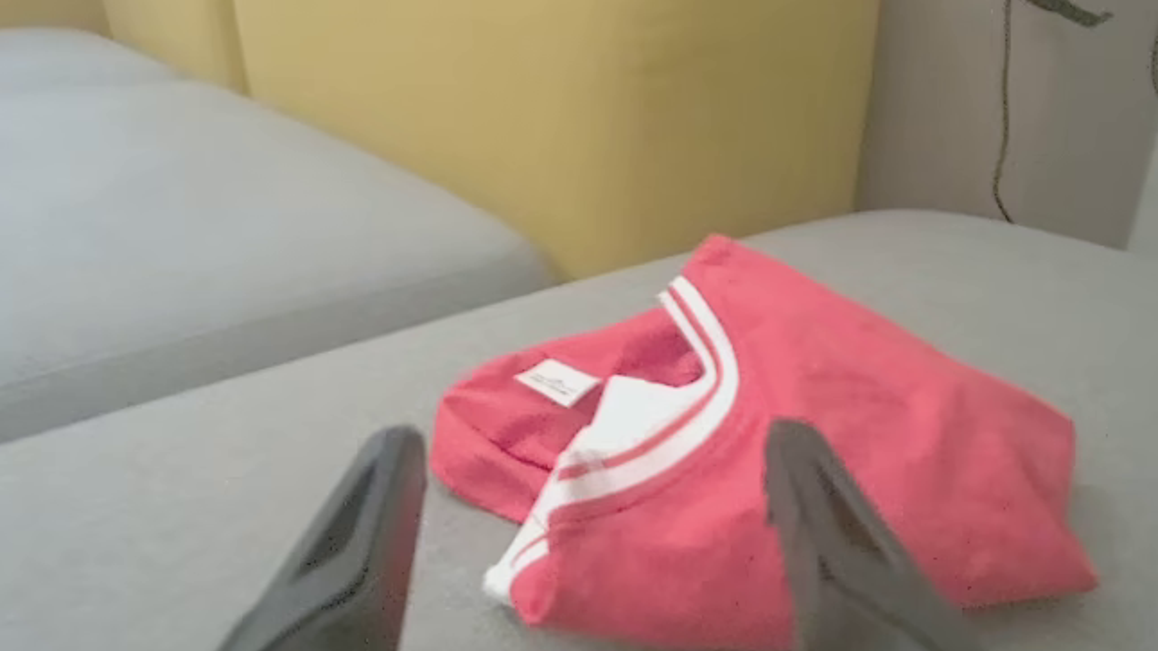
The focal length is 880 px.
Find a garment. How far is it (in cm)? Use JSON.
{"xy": [742, 370], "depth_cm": 31.2}
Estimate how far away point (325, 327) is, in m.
0.666
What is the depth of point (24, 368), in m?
0.572
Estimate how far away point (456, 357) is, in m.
0.479
